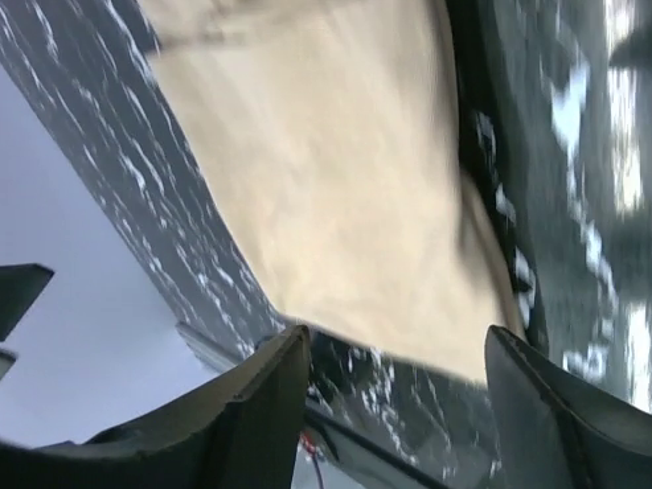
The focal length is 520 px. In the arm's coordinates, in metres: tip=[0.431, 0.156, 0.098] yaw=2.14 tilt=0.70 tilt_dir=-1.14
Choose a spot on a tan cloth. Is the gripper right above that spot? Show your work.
Tan cloth: pixel (304, 64)
Spot straight below the gripper: (550, 187)
Offset right in the image ~ -0.101 m
Offset up in the image ~ 0.031 m
Image right, in the arm's axes = (cos(yaw), sin(yaw)) = (cos(2.14), sin(2.14)) = (-0.539, 0.842)
Image up, in the arm's axes = (-sin(yaw), cos(yaw)) = (-0.842, -0.539)
Move = offset right * image right + offset up * image up = -0.101 * (-0.539, 0.842) + 0.031 * (-0.842, -0.539) = (0.028, -0.102) m
New position = tip + move = (0.431, 0.156) + (0.028, -0.102) = (0.459, 0.054) m
Distance to move = sqrt(0.028**2 + (-0.102)**2) = 0.106 m
Lined up (within 0.02 m)? 0.106 >= 0.02, so no
